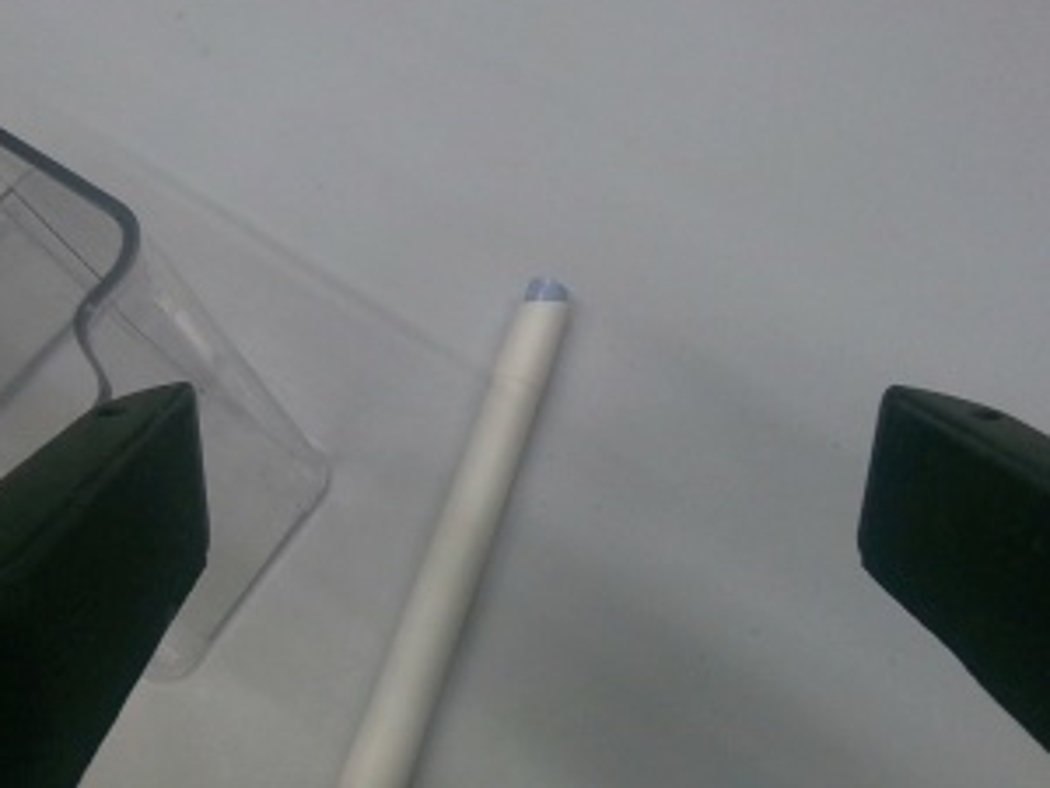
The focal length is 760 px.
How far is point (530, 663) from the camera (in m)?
0.16
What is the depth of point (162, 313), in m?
0.20
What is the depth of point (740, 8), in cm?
23.2
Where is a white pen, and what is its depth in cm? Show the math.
Position in the image: (467, 541)
Edge pixels: (436, 530), (488, 549)
Apparent size = √((488 − 436)² + (549 − 530)²) = 55 px
True size ≈ 1.3 cm
Depth = focal length × true size / apparent size = 760 × 1.3 / 55 = 18.0 cm
